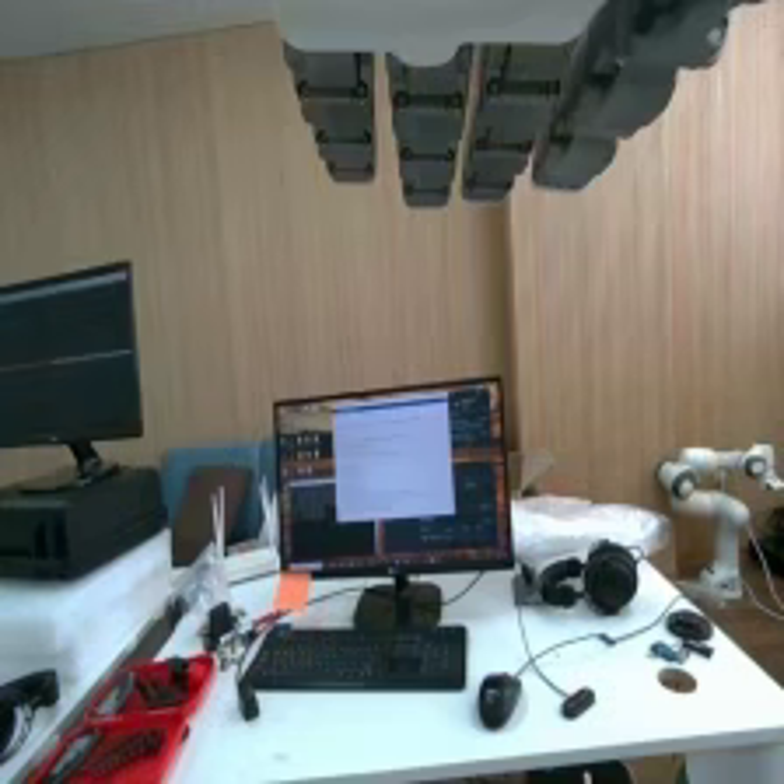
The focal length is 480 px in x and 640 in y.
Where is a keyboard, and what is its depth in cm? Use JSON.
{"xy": [288, 659], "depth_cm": 96.7}
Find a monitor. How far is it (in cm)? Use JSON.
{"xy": [68, 365], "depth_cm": 118.2}
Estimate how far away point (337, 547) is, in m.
1.11
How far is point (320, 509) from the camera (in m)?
1.12
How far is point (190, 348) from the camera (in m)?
2.76
